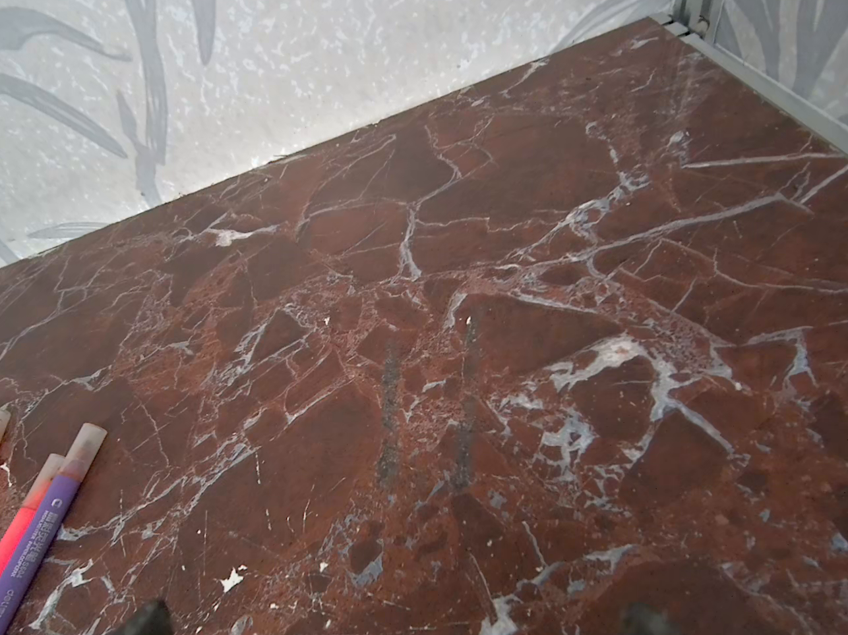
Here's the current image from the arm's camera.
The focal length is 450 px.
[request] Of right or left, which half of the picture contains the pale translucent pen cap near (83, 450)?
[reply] Left.
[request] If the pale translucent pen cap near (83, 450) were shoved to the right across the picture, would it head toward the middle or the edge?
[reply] The middle.
